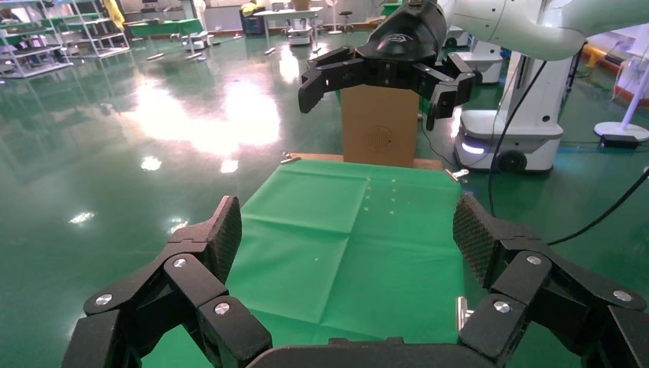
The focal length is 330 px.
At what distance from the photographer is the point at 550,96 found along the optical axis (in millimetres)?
1735

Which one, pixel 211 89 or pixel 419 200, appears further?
pixel 211 89

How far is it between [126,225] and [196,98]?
2001mm

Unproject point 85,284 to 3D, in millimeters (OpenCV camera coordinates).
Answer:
(-1134, 453, 1558)

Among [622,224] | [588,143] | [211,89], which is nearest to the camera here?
[622,224]

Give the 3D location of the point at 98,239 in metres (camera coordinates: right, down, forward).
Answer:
(-1.242, 0.281, 1.807)

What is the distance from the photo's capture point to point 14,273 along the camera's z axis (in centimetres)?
162.3

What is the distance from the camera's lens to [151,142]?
8.993 ft

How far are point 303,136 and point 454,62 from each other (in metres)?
2.50

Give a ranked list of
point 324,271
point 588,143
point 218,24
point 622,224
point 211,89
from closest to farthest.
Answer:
point 324,271, point 622,224, point 588,143, point 211,89, point 218,24

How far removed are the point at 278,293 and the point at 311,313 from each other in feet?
0.28

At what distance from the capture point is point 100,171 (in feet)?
7.86

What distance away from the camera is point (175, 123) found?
3.03 m

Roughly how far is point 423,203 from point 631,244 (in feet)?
4.22

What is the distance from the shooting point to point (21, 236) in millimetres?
1850

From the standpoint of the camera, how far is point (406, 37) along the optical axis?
0.32m

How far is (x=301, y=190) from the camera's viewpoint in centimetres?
98.3

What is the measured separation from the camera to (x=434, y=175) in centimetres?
103.1

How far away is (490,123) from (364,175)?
1.42 m

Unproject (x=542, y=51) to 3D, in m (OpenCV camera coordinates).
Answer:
(0.340, -0.214, 0.518)

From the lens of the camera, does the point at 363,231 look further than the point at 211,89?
No

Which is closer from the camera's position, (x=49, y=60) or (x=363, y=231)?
(x=363, y=231)

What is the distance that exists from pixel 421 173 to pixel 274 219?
480 mm
